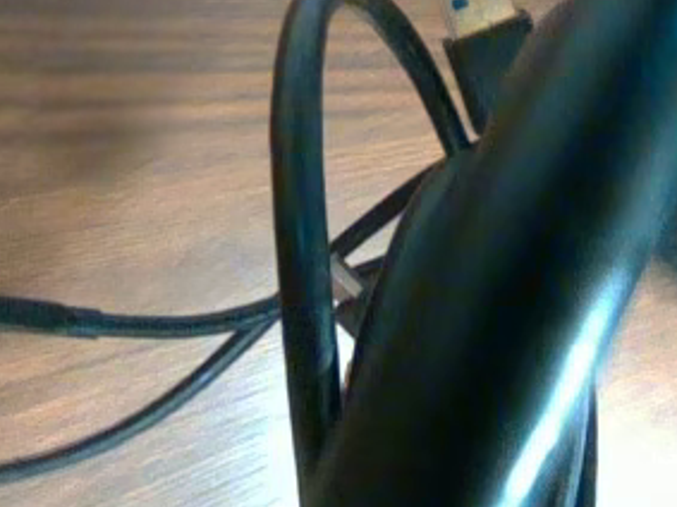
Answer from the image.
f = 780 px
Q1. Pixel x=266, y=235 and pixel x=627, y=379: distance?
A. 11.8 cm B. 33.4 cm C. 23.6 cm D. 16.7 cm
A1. C

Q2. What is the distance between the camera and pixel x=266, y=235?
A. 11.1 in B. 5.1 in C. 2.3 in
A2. A

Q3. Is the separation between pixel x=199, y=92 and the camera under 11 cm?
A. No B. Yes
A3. A

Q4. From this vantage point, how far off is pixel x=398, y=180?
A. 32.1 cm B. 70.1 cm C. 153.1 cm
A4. A

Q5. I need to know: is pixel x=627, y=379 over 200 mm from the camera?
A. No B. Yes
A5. B

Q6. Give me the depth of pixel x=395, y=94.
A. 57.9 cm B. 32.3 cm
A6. B

